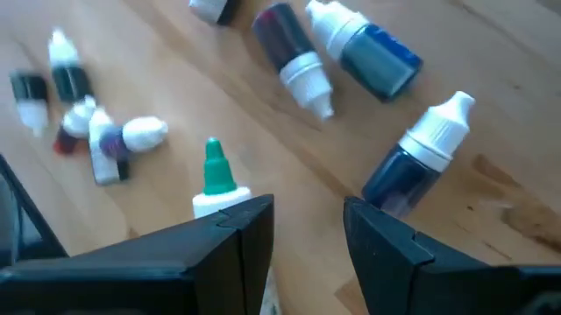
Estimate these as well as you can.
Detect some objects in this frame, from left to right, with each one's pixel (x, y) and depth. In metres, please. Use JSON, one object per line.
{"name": "small dropper bottle", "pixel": [29, 88], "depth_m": 0.215}
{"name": "small dropper bottle", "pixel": [72, 82], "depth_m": 0.187}
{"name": "small dropper bottle", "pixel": [74, 128], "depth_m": 0.189}
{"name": "small dropper bottle", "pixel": [107, 171], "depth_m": 0.180}
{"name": "small dropper bottle", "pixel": [140, 135], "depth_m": 0.159}
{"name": "white glue bottle", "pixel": [221, 192], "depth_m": 0.128}
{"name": "small dropper bottle", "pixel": [277, 28], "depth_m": 0.111}
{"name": "small dropper bottle", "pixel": [374, 58], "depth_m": 0.096}
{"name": "small dropper bottle", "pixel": [406, 174], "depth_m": 0.097}

